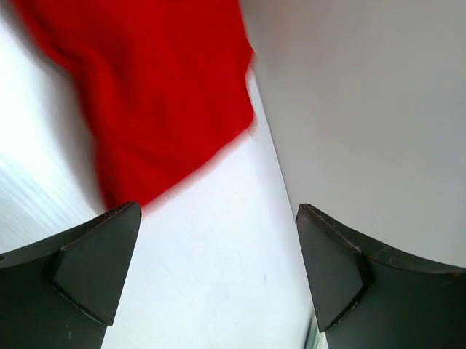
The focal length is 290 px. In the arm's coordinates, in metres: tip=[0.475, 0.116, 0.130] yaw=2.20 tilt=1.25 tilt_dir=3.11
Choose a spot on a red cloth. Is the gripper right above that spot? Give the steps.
Red cloth: at (157, 67)
Spot straight below the gripper: (78, 197)
Gap right in the image ~ 0.050 m
Gap up in the image ~ 0.104 m
Image right, in the arm's axes = (cos(yaw), sin(yaw)) = (cos(2.20), sin(2.20)) = (-0.589, 0.808)
Image up, in the arm's axes = (-sin(yaw), cos(yaw)) = (-0.808, -0.589)
Move = gap right * image right + gap up * image up = 0.050 * (-0.589, 0.808) + 0.104 * (-0.808, -0.589) = (-0.113, -0.021) m
Target = tip + move = (0.475, 0.116) + (-0.113, -0.021) = (0.362, 0.095) m
Distance to move = sqrt((-0.113)**2 + (-0.021)**2) = 0.115 m
Lined up (within 0.02 m)? 0.115 >= 0.02, so no
